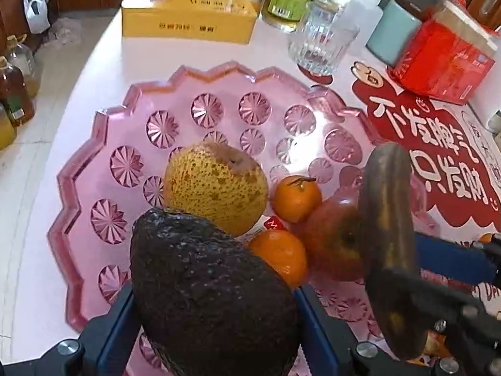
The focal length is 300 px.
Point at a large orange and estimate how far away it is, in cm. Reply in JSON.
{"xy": [278, 248], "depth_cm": 19.5}
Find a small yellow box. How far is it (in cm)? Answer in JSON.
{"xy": [155, 9], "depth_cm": 31.2}
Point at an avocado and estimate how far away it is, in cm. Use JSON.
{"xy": [219, 318], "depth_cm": 8.7}
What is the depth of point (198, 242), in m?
0.100
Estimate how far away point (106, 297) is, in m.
0.149
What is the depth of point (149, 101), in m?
0.207
